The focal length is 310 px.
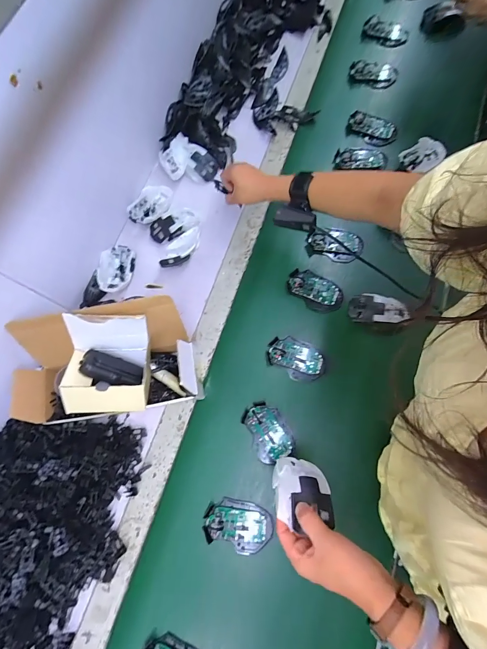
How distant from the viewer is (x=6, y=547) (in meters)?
0.473

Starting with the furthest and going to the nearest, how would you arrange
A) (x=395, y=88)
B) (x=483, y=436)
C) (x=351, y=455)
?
(x=395, y=88) > (x=351, y=455) > (x=483, y=436)

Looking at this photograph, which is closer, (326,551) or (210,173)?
(326,551)

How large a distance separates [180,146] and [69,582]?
2.814 ft

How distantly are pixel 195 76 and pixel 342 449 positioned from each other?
98.6cm

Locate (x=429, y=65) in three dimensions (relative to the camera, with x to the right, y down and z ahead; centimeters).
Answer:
(52.1, -72.4, 87.3)

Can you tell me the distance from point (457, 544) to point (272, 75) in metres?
0.990

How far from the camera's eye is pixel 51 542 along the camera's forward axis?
19.46 inches

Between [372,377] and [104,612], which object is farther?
[372,377]

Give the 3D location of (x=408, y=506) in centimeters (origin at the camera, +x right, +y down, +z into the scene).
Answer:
(21.0, 23.2, 39.7)

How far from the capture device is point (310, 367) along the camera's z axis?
589mm

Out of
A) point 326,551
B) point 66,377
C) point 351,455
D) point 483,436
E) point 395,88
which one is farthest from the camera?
point 395,88

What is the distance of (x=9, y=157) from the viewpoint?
1481 millimetres

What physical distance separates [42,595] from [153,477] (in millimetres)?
229

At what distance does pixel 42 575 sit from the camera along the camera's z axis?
0.498 metres

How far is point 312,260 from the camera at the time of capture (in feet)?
2.188

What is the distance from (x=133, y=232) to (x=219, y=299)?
24.8cm

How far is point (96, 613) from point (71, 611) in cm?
4.1

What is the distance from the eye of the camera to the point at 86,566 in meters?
0.514

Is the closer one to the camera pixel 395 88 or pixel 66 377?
pixel 66 377

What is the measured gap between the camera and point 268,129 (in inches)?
29.47

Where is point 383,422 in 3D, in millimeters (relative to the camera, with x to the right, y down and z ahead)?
(330, 232, 737)

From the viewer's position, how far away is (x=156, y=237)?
2.210 feet
